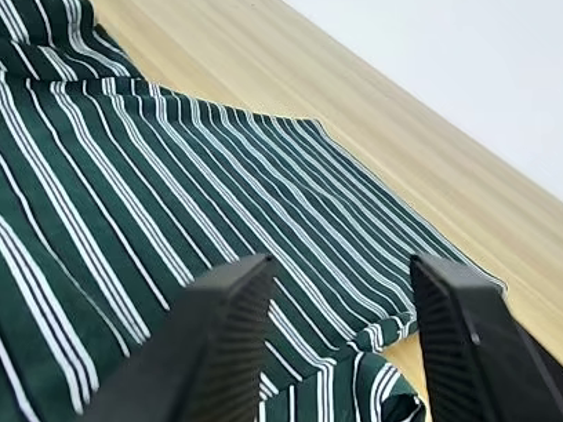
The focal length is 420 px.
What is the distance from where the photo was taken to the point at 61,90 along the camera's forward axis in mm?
308

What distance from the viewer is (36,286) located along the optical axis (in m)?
0.187

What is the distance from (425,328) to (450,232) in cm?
36.6

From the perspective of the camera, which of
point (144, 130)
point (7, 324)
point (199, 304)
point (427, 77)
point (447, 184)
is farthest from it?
point (427, 77)

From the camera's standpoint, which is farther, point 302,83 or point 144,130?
point 302,83

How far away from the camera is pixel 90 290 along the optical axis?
198mm

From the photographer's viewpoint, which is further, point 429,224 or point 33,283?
point 429,224

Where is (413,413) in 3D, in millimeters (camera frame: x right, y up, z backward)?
(66, -101, -202)

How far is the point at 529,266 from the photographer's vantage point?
0.434 m

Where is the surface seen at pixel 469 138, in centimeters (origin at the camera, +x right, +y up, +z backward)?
(32.5, 12.4, -71.8)

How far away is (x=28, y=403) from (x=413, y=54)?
771mm

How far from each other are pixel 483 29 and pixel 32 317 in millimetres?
748

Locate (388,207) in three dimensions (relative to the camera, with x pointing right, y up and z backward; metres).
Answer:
(0.104, 0.003, -0.402)

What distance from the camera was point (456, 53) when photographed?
2.353ft

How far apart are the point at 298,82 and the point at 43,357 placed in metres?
0.481

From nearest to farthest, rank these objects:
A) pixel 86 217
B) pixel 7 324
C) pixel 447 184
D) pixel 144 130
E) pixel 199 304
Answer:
pixel 199 304, pixel 7 324, pixel 86 217, pixel 144 130, pixel 447 184

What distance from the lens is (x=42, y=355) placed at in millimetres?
166

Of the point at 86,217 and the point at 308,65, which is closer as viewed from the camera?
the point at 86,217

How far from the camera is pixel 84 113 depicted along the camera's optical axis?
303mm

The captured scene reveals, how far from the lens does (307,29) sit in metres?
0.801

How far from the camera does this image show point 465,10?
696mm

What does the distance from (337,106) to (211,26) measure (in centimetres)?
20.0
